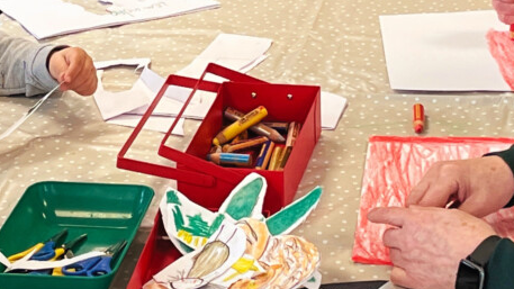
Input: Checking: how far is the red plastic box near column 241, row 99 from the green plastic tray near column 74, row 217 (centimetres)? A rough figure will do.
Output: Roughly 24 cm.
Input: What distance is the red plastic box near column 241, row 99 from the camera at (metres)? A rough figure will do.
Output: Looks like 1.97 m.
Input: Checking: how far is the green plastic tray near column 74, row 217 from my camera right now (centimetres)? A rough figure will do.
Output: Approximately 183 cm.
